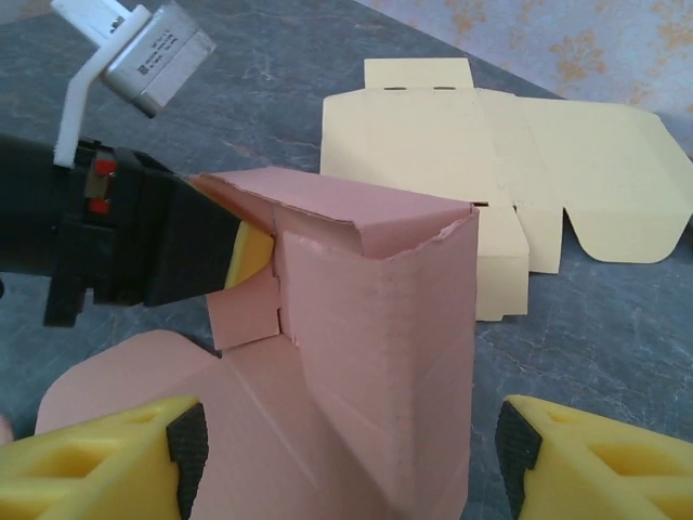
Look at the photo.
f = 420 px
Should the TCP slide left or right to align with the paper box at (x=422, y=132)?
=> Right, judging by the image.
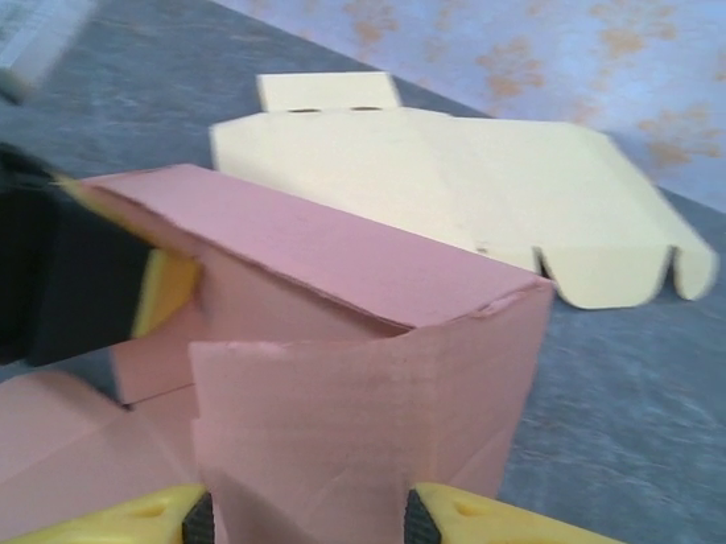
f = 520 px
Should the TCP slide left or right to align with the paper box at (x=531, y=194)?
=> Right, judging by the image.
